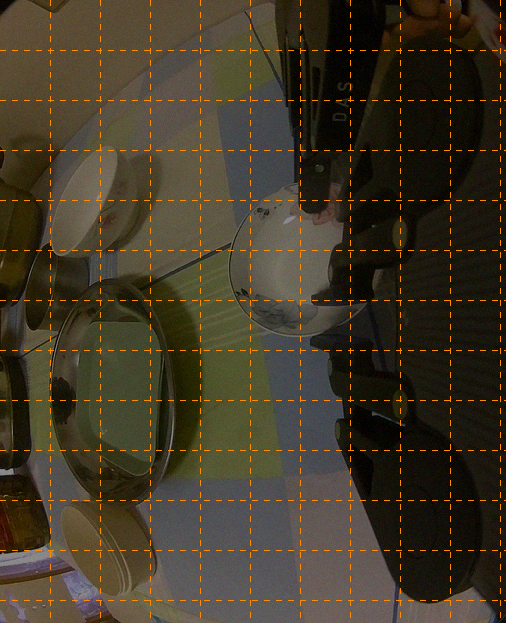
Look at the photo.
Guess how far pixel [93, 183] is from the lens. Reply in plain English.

Approximately 10.8 inches.

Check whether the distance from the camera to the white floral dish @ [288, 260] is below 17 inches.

Yes

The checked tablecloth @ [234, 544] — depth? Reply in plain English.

I'd estimate 7.1 inches.

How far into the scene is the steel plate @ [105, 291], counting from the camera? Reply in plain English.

It's about 10.1 inches away.

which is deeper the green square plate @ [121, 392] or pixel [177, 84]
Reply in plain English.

The farther one is pixel [177, 84].

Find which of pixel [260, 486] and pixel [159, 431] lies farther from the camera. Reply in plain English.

Pixel [159, 431] is more distant.

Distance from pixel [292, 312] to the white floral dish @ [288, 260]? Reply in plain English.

Estimated: 1.5 inches.

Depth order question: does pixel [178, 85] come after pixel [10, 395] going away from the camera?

No

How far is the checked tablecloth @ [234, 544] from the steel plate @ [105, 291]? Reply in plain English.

roughly 10.0 inches

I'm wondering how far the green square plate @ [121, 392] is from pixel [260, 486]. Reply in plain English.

About 6.3 inches apart.

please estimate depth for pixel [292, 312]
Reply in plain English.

That's 7.2 inches.

